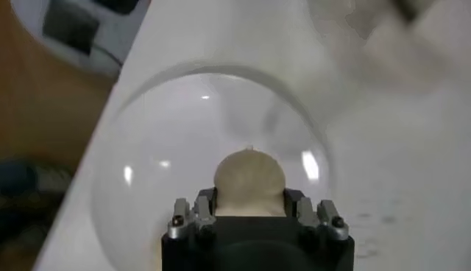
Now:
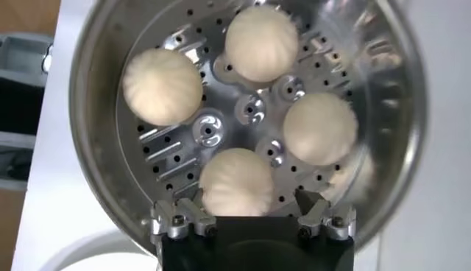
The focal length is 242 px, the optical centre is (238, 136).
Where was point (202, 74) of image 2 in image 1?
out of view
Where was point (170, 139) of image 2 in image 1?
out of view
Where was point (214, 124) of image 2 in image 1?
out of view
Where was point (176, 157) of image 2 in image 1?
out of view
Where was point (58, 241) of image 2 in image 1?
[172, 56]
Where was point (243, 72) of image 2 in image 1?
out of view
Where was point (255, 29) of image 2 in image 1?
out of view
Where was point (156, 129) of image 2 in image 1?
out of view
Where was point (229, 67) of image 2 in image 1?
out of view
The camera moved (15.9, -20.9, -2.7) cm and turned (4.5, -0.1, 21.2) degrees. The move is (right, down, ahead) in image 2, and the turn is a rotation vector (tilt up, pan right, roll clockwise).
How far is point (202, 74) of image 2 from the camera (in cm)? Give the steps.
Same point in image 1: out of view, so can't triangulate
Estimated depth ≈ 26.5 cm
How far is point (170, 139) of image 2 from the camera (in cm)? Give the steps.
Same point in image 1: out of view, so can't triangulate
Estimated depth ≈ 26.3 cm
